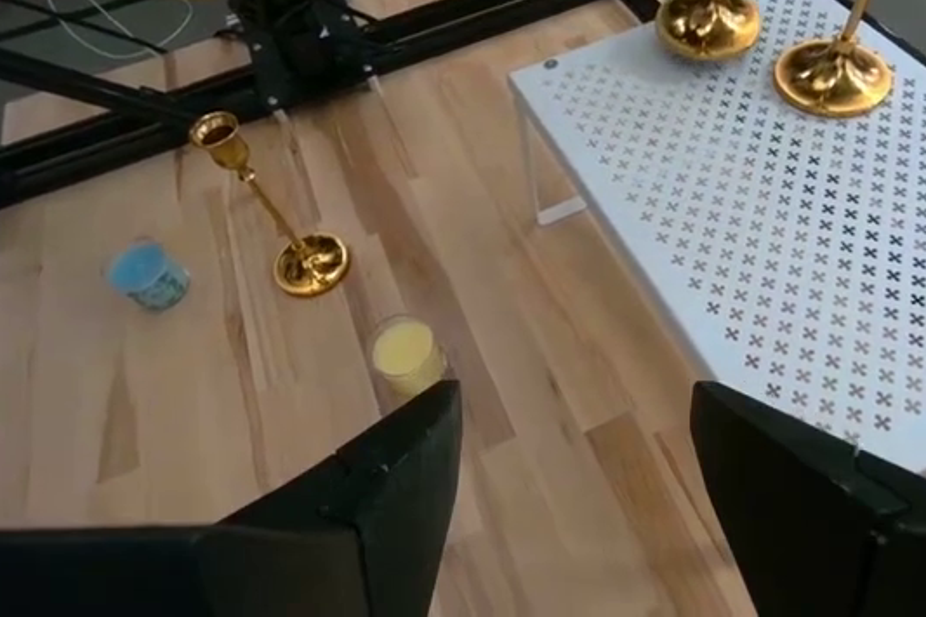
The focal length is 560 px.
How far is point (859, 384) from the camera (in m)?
0.247
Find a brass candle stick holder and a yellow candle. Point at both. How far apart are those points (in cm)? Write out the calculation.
Brass candle stick holder: at (833, 77), depth ≈ 33.3 cm
Yellow candle: at (409, 358), depth ≈ 40.5 cm
Gap in the image plane ≈ 32.0 cm
Depth gap = 40.5 − 33.3 = 7.2 cm
Straight-line distance = √(gap in the image plane² + depth gap²) = √(32.0² + 7.2²) = 32.8 cm
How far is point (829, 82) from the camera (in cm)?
33.4
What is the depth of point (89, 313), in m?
0.502
